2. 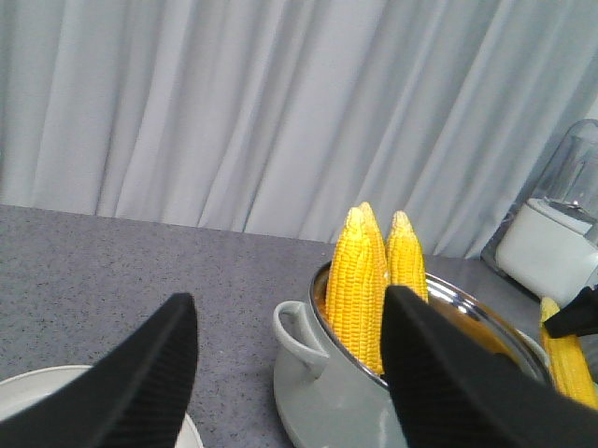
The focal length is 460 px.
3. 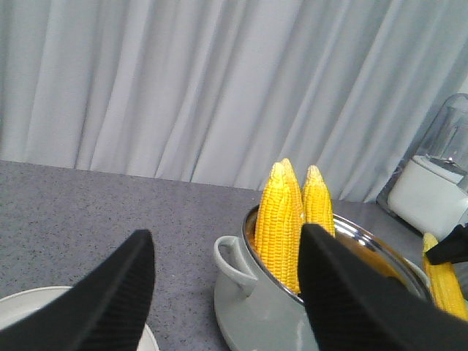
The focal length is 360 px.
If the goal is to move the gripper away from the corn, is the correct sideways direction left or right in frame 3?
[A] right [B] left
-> [B]
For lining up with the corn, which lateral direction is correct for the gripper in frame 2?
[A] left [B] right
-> [B]
